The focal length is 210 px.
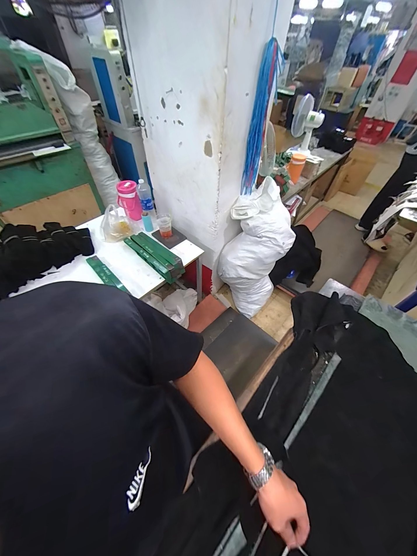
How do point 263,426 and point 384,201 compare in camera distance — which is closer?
point 263,426

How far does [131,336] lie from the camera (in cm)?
21.0

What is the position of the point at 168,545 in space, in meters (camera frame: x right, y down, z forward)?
(-0.074, 0.497, 0.386)

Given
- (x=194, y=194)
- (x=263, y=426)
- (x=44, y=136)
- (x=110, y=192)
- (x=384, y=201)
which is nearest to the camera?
(x=263, y=426)

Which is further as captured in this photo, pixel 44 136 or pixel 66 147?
pixel 66 147

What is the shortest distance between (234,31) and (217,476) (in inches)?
52.51

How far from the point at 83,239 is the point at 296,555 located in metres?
1.559

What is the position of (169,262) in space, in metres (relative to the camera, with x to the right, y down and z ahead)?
(-0.215, -0.084, 1.154)

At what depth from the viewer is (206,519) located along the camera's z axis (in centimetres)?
42.0

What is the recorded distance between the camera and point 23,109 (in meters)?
1.442

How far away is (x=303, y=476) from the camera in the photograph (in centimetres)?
45.9

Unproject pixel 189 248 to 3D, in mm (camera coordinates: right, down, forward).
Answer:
(-125, -193, 1383)

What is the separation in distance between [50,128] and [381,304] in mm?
2274

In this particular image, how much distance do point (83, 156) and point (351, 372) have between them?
2.679 meters

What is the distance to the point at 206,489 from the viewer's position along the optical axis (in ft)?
1.470

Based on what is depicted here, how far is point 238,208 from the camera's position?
53.72 inches

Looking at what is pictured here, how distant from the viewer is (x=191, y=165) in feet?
3.914

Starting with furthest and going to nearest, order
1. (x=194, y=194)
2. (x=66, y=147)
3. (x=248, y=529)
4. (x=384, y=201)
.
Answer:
(x=384, y=201)
(x=66, y=147)
(x=194, y=194)
(x=248, y=529)

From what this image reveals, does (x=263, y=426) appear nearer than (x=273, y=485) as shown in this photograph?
No

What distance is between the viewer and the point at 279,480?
14.76 inches

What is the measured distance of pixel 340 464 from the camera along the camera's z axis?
1.520 feet

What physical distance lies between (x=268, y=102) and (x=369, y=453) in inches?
54.11

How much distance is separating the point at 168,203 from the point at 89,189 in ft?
3.833
